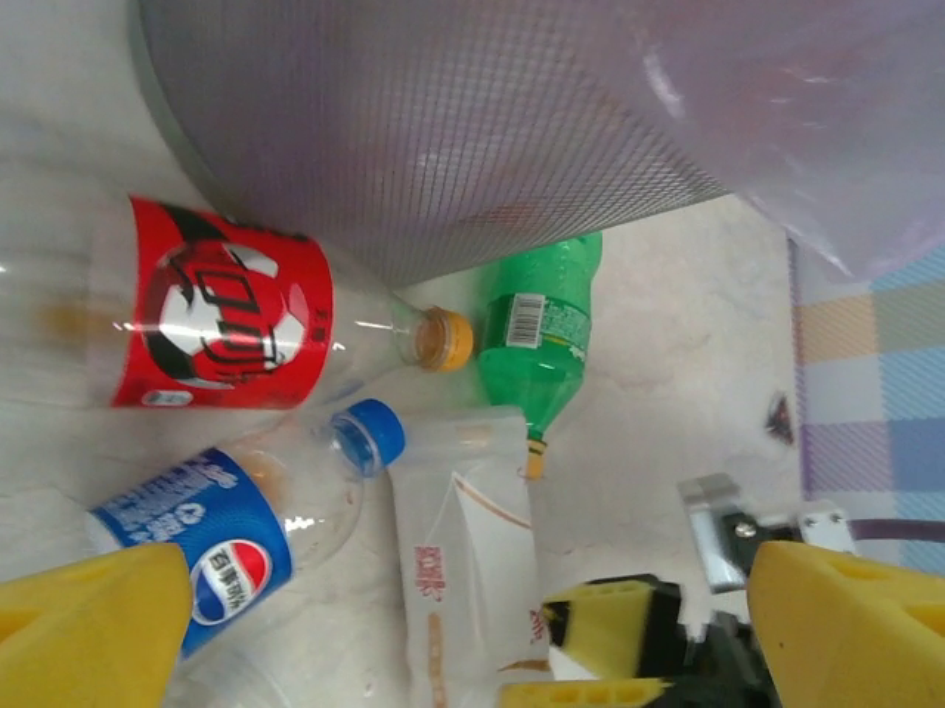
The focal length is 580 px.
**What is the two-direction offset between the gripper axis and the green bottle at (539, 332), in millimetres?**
40 millimetres right, 54 millimetres down

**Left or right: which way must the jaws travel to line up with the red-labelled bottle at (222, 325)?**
Left

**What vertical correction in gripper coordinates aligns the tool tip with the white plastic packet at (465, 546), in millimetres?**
112 millimetres down

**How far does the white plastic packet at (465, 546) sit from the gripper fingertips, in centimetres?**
Around 16.6 centimetres

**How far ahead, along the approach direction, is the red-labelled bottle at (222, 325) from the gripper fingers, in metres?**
Around 0.099 metres

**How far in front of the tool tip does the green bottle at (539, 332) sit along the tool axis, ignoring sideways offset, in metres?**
Around 0.219 metres

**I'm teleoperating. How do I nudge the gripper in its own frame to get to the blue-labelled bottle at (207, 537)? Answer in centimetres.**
8.0 centimetres left, 5.6 centimetres down, 6.8 centimetres forward

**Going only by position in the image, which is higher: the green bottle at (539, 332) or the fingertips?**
The green bottle at (539, 332)

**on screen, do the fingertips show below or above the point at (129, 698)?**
Above

